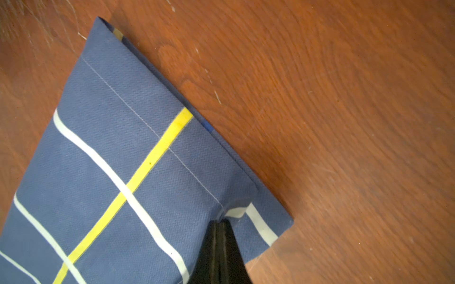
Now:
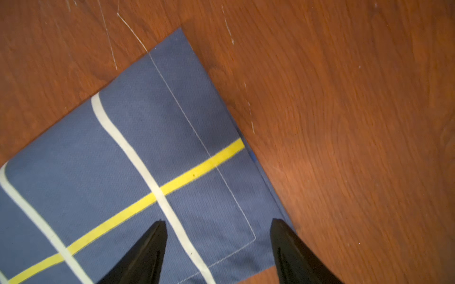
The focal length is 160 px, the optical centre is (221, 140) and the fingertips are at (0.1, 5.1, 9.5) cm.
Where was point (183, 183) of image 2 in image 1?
[144, 175]
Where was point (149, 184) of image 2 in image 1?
[116, 184]
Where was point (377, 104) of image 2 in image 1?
out of view
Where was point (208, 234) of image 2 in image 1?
[183, 230]
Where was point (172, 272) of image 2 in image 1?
[157, 278]
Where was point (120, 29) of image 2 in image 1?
[82, 45]
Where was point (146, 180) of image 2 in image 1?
[113, 180]
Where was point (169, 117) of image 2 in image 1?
[110, 107]
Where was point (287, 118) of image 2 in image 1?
[256, 71]
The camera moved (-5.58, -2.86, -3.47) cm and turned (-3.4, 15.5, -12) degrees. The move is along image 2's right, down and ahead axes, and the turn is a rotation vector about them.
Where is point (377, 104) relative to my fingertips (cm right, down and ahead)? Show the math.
In image 1: out of view, so can't triangulate
Depth ≈ 13.8 cm
Right of the camera ≈ 13.5 cm
Down from the camera ≈ -2.9 cm
From the fingertips = (right, down, depth) - fingertips = (13.5, -2.9, 13.8) - (0.1, 5.1, 9.5) = (13.4, -8.0, 4.3) cm
If I closed now, would that point be between the fingertips? no
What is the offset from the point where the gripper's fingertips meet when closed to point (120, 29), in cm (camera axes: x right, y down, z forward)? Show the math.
In image 1: (82, 45)
Lens distortion: small
With the camera's turn undone = (82, 45) rotated by (3.4, -15.5, 12) degrees = (6, -49)
Shift in x = 6 - 120 = -114 px
Pixels from centre = 6 - 221 = -215 px
Depth = (focal length * move right - pixels from centre * move ahead) / shift = (160 * (-5.58) - (-215) * (-3.47)) / (-114) = (-892.8 - 746.05) / (-114) = -1638.85 / (-114) = 14.4 cm
Right of the camera ≈ -9.1 cm
Down from the camera ≈ -9.3 cm
From the fingertips = (right, down, depth) - fingertips = (-9.1, -9.3, 14.4) - (0.1, 5.1, 9.5) = (-9.2, -14.4, 4.9) cm
If I closed now, would that point be between the fingertips? no
